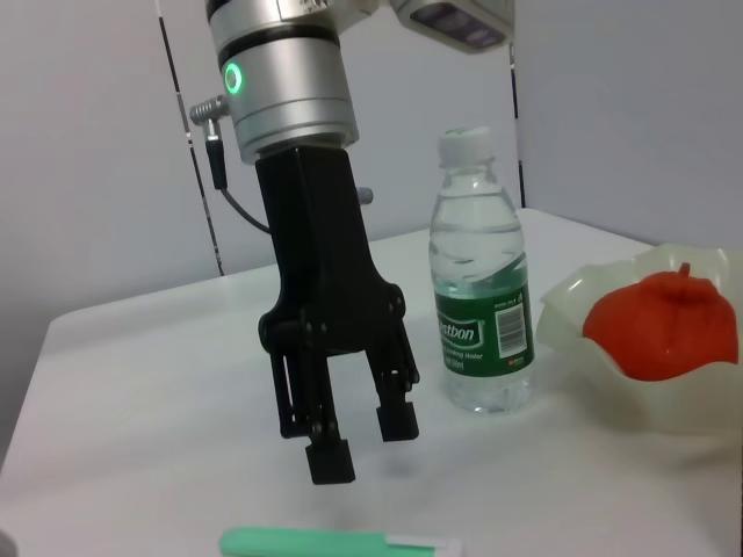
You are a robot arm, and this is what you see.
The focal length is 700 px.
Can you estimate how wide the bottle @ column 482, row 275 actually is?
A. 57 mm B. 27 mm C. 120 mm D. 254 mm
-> A.
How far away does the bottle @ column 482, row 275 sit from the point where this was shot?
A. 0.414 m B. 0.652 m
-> A.
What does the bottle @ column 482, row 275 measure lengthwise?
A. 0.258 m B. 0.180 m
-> B.
